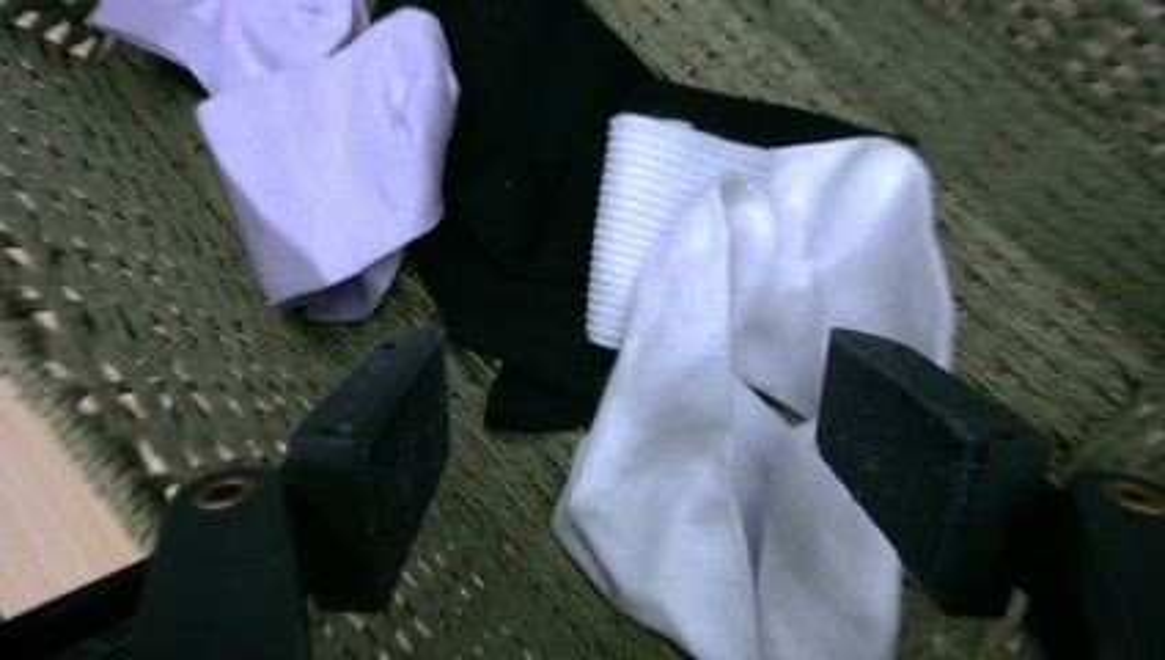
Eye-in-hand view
(1) Set the gripper width for the white sock near 325,133: how wide is it in inches? Answer in a sentence.
Solution: That'd be about 3.1 inches.
(2) Find the distance between the white sock near 325,133 and the camera. Answer in inches. Answer in a sentence.
Solution: That's 8.1 inches.
